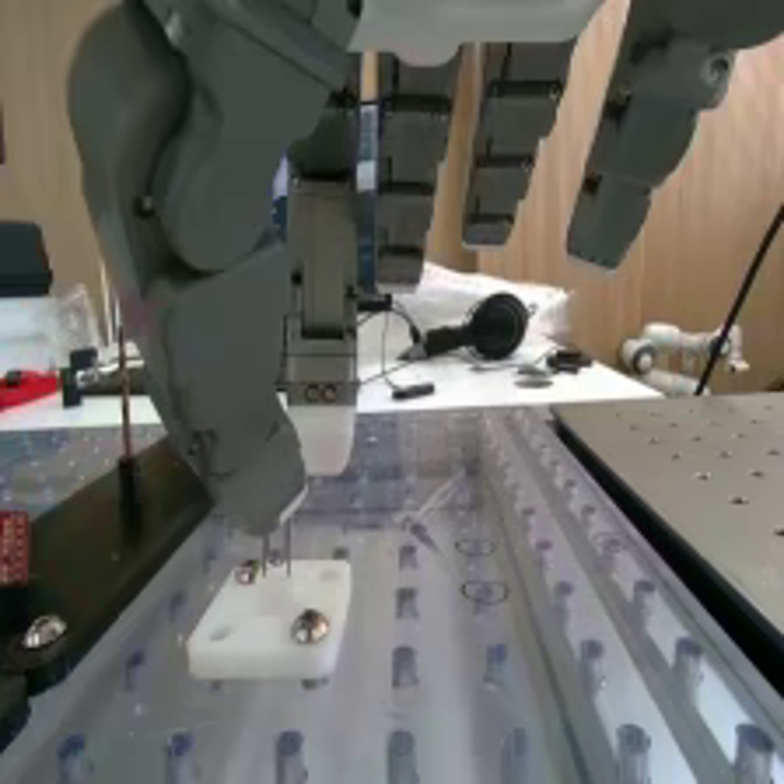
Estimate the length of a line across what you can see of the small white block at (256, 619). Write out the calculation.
Real size ≈ 3.9 cm
Opposite edges: (204, 619), (344, 619)
Apparent size = 344 - 204 = 140 px
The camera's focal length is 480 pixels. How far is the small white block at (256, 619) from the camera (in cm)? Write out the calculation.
Depth = focal length · real size / apparent size = 480 · 3.9 / 140 = 13.4 cm
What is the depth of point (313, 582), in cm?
14.8
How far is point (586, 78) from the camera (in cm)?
234.6
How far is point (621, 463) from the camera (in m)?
0.245
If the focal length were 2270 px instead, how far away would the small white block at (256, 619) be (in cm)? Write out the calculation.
Depth = focal length · real size / apparent size = 2270 · 3.9 / 140 = 63.2 cm
